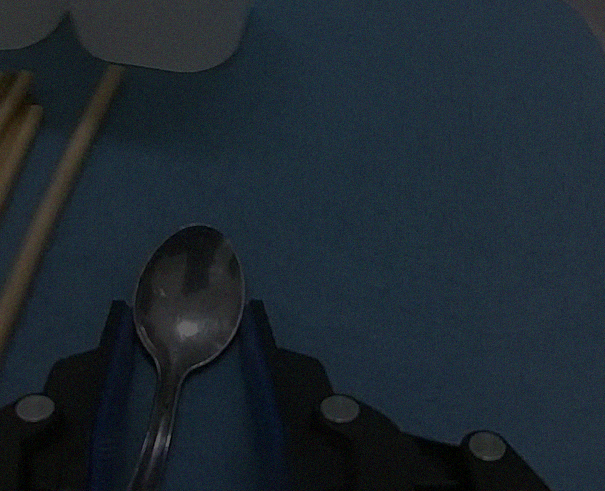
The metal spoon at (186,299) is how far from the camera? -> 13.1 cm
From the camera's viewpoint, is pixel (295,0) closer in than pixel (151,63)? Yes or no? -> no
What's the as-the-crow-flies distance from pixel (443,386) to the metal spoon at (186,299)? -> 7.9 cm
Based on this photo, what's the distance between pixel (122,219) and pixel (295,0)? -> 13.7 cm
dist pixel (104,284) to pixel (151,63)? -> 8.9 cm
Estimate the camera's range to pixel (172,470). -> 11.7 cm
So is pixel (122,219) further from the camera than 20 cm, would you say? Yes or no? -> no
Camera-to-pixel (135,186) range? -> 15.3 cm
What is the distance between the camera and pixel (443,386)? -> 13.9 cm
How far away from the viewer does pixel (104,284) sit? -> 13.7 cm
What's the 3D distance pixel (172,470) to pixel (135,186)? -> 9.0 cm
